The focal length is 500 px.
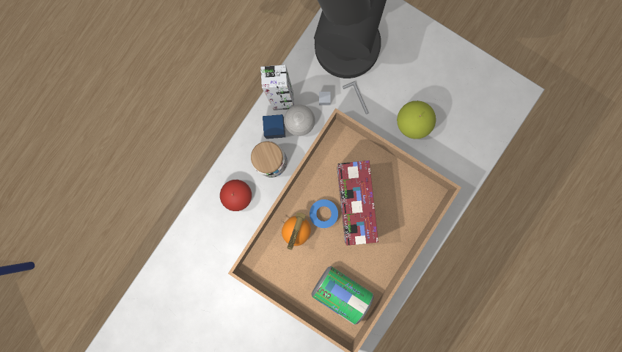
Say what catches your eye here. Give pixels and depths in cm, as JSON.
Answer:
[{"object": "block", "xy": [324, 97], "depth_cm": 106.7}, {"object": "box", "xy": [277, 86], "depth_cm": 89.6}, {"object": "hex key", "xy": [358, 94], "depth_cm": 108.4}]

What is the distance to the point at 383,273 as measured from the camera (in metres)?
1.057

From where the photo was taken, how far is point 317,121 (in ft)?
3.572

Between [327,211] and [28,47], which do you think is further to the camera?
[28,47]

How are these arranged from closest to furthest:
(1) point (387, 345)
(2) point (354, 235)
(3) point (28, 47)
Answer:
(2) point (354, 235) → (1) point (387, 345) → (3) point (28, 47)

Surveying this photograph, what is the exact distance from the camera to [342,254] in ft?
3.486

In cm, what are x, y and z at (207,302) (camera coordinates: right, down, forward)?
(-22.2, 27.3, 106.7)

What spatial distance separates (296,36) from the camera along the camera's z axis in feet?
5.808

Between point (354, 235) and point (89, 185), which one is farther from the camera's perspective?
point (89, 185)

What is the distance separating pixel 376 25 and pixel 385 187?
0.345 meters

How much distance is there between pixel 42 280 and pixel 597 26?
7.017ft

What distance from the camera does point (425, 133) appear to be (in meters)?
1.021

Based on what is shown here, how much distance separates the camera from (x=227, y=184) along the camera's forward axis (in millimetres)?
1033

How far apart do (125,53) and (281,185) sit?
103.8 centimetres

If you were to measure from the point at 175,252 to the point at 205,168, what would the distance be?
0.700 m

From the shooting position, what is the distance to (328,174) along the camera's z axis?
1.076m

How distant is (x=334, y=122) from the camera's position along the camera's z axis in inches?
42.69

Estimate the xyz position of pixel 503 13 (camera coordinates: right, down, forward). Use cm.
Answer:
(68.1, -57.5, 175.3)
